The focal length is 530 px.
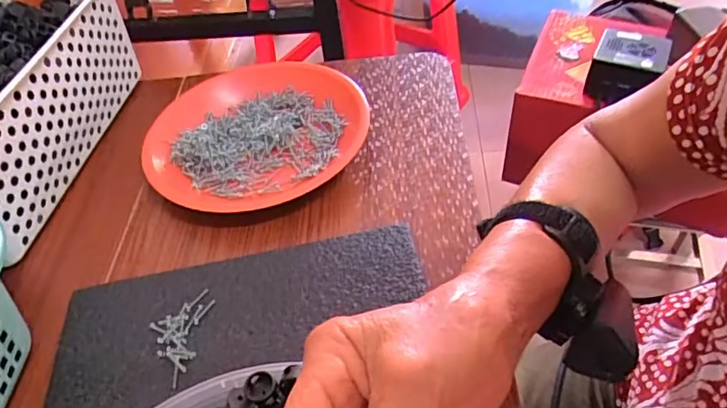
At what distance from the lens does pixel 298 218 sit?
1.387 feet

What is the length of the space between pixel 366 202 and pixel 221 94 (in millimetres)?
193

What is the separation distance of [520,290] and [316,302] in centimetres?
15.7

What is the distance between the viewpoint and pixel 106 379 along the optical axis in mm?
337

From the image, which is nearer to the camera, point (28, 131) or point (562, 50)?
point (28, 131)

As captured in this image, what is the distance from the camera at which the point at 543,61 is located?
66.0 centimetres

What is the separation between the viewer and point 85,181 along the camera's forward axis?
47.9 centimetres

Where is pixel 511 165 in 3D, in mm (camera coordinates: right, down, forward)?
(186, -49, 673)

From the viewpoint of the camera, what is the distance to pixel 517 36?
4.422 feet

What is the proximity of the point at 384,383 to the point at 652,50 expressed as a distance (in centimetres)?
52.8

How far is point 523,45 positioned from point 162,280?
121.5 cm

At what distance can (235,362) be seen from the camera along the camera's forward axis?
339 millimetres

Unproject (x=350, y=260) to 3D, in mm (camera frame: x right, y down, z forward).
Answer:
(-9, 40, 379)

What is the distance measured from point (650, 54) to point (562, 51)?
11.8cm

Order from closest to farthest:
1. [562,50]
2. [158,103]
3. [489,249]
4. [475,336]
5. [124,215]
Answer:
[475,336]
[489,249]
[124,215]
[158,103]
[562,50]

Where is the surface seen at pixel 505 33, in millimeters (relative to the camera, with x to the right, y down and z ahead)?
(349, -421, 1318)

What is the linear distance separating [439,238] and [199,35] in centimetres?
48.9

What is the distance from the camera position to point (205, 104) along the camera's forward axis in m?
0.506

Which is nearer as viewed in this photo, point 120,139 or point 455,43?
point 120,139

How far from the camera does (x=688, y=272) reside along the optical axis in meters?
0.864

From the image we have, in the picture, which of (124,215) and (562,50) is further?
(562,50)

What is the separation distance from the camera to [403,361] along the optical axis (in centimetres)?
19.9

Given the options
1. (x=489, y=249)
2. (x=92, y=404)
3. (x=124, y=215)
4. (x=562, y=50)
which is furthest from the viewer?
(x=562, y=50)
